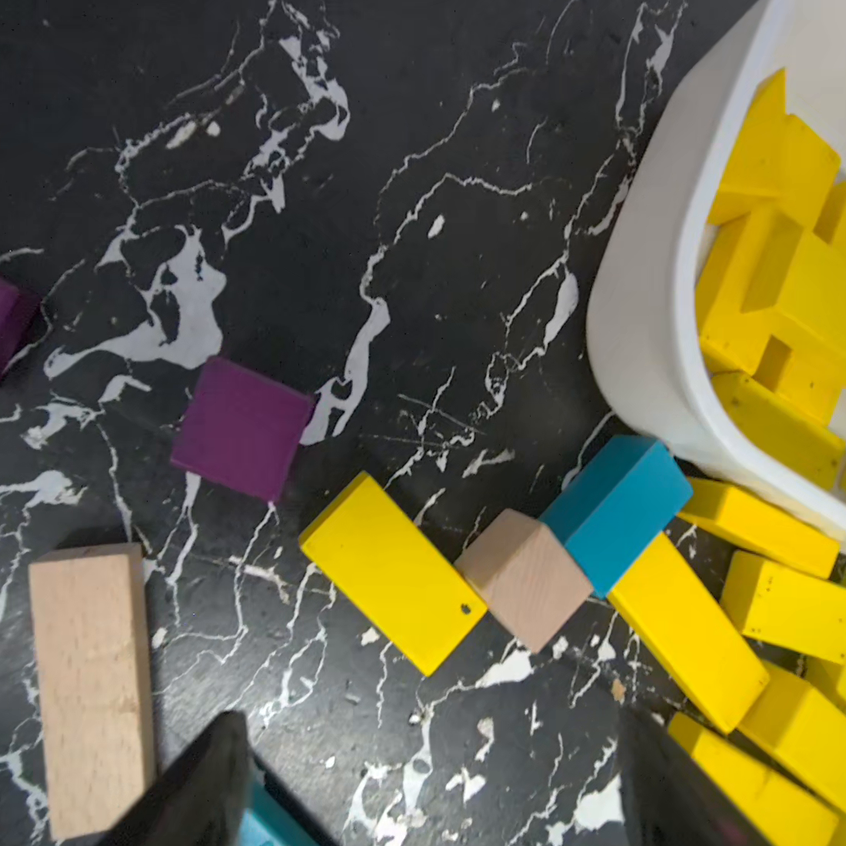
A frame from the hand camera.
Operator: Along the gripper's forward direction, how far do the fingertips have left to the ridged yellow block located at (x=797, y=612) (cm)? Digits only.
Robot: 9.7
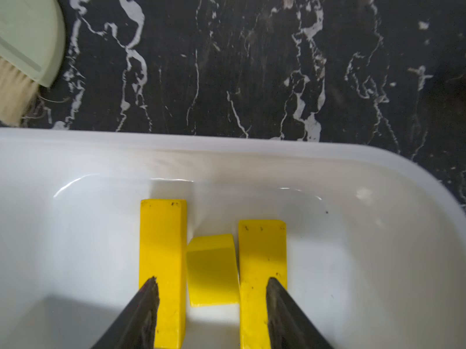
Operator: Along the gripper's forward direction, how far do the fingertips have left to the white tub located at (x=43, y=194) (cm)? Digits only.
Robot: 4.3
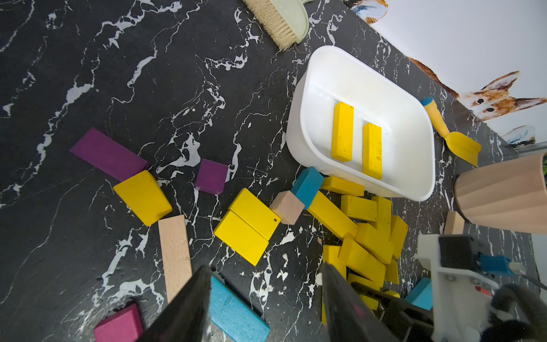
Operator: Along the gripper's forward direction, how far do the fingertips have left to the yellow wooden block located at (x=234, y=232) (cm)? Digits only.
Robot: 10.1
